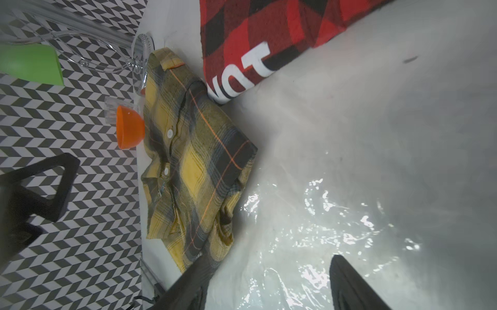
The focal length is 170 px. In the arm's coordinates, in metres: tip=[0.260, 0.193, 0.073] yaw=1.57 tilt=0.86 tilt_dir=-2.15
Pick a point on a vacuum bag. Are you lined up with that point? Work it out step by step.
Vacuum bag: at (322, 215)
Going straight down, the gripper lands at: (309, 223)
Offset right in the picture ~ 0.010 m
Offset up in the picture ~ 0.008 m
Picture right, in the arm's axes = (cos(yaw), sin(yaw)) = (cos(1.57), sin(1.57)) = (0.001, 1.000)
Picture up, in the arm's axes = (-sin(yaw), cos(yaw)) = (-1.000, 0.001)
Move = offset right * picture right + offset up * picture up = 0.010 * (0.001, 1.000) + 0.008 * (-1.000, 0.001) = (-0.008, 0.010) m
Goal = tip + move = (0.260, 0.193) + (-0.008, 0.010) = (0.252, 0.203) m
Distance to move = sqrt((-0.008)**2 + 0.010**2) = 0.013 m
Lined up (within 0.02 m)? 0.013 < 0.02, so yes
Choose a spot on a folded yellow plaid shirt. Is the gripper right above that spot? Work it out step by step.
Folded yellow plaid shirt: at (199, 166)
Going straight down, the gripper lands at: (309, 223)
Offset right in the picture ~ -0.123 m
Offset up in the picture ~ 0.035 m
Picture right, in the arm's axes = (cos(yaw), sin(yaw)) = (cos(1.57), sin(1.57)) = (0.001, 1.000)
Picture up, in the arm's axes = (-sin(yaw), cos(yaw)) = (-1.000, 0.001)
Move = offset right * picture right + offset up * picture up = -0.123 * (0.001, 1.000) + 0.035 * (-1.000, 0.001) = (-0.035, -0.123) m
Goal = tip + move = (0.260, 0.193) + (-0.035, -0.123) = (0.225, 0.070) m
Distance to move = sqrt((-0.035)**2 + (-0.123)**2) = 0.128 m
Lined up (within 0.02 m)? 0.128 >= 0.02, so no
